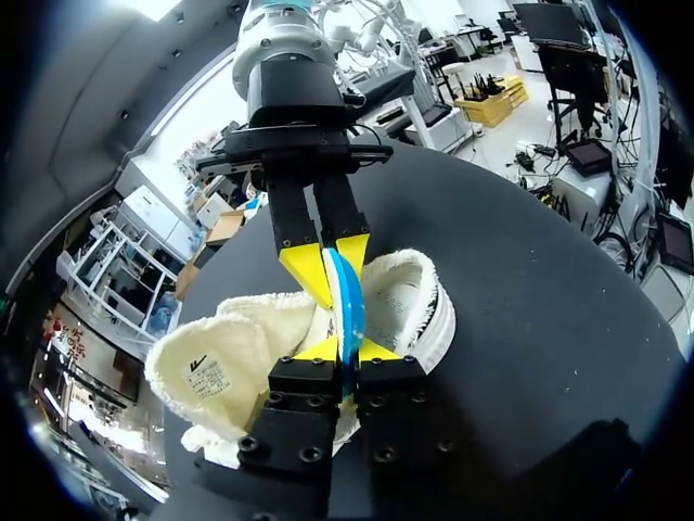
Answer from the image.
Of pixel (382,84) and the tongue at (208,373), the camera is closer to the tongue at (208,373).
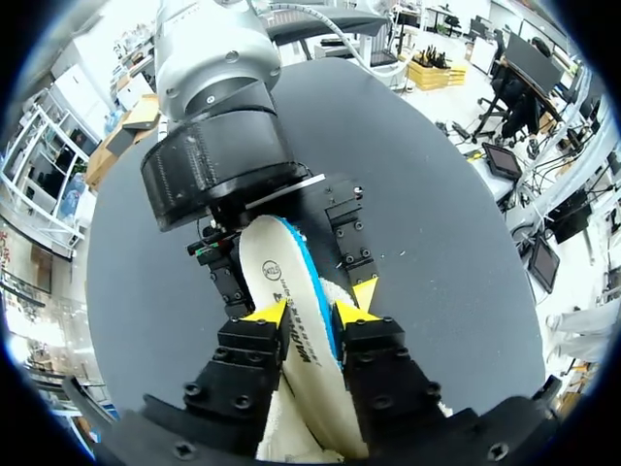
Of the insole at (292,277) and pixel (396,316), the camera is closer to the insole at (292,277).
